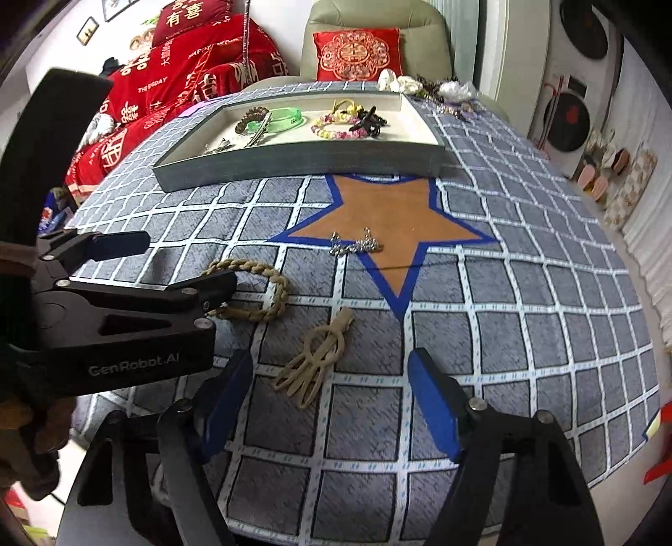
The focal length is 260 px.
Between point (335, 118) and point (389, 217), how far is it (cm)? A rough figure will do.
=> I get 20 centimetres.
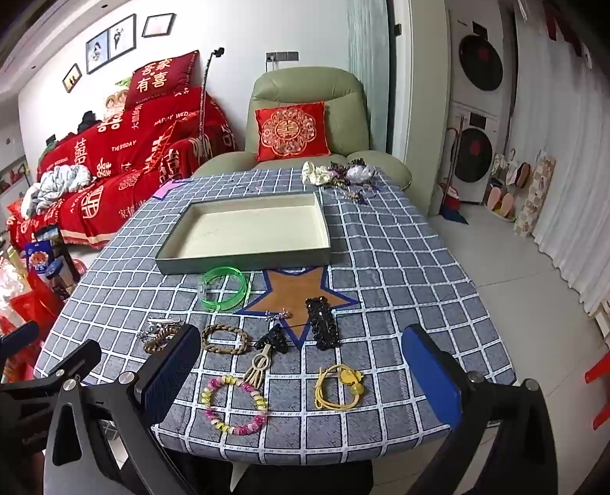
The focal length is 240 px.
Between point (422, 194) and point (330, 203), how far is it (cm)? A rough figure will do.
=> I get 120 centimetres.
